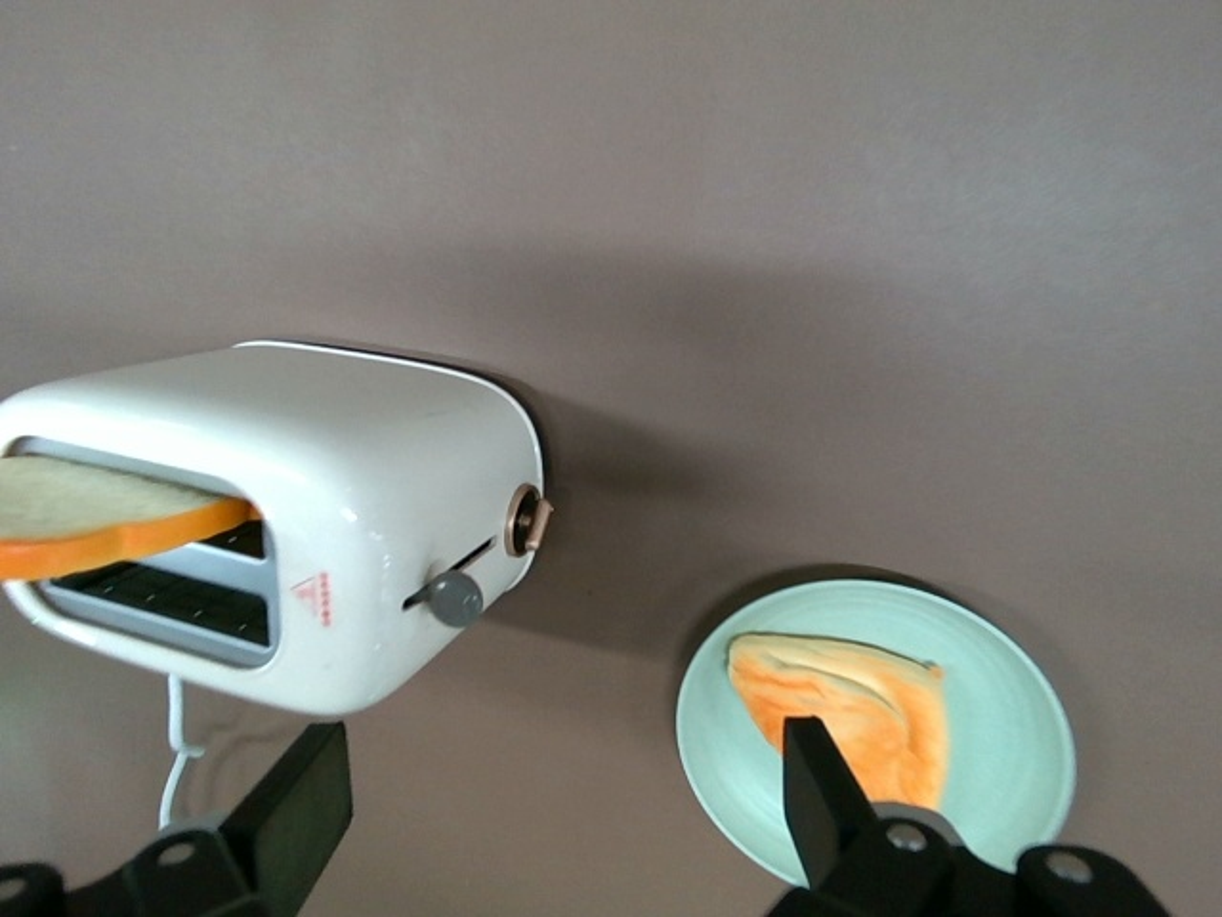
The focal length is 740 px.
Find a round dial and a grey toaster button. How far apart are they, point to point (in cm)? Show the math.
Round dial: at (522, 522), depth ≈ 38.7 cm
Grey toaster button: at (453, 597), depth ≈ 29.0 cm
Gap in the image plane ≈ 2.6 cm
Depth gap = 38.7 - 29.0 = 9.7 cm
Distance = √(gap in the image plane² + depth gap²) = √(2.6² + 9.7²) = 10.0 cm
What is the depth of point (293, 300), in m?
0.445
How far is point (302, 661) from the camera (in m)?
0.299
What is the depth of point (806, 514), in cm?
38.7
